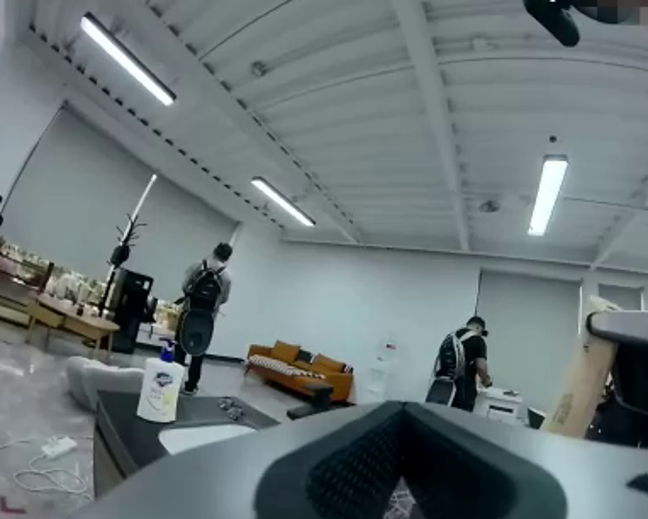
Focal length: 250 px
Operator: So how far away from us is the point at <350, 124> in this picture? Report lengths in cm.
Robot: 232
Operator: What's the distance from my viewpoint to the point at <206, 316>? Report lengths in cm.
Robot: 273
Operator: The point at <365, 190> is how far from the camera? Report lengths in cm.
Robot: 330
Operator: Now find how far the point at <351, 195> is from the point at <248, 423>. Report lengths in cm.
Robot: 321
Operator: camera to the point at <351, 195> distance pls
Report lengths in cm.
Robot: 354
